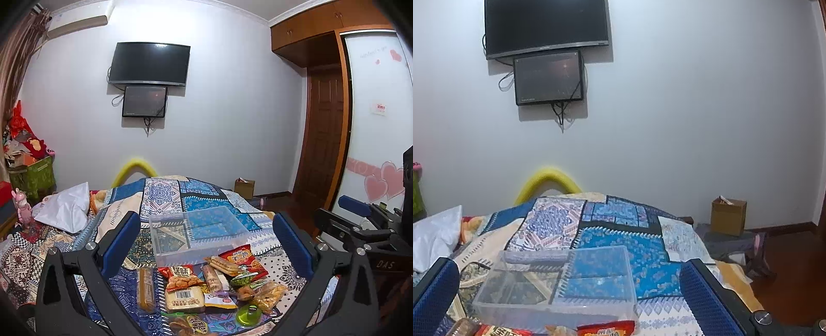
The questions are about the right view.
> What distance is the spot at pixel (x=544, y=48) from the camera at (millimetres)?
About 1342 mm from the camera.
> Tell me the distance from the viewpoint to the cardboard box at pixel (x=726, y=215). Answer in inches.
The camera is 54.7 in from the cardboard box at pixel (x=726, y=215).
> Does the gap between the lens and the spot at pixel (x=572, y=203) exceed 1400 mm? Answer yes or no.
no
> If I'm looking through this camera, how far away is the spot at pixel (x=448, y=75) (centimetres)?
About 139.1 cm.
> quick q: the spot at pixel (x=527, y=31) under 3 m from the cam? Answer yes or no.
yes
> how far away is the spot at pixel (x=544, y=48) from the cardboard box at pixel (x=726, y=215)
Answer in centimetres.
Roughly 137.9 cm in a straight line.
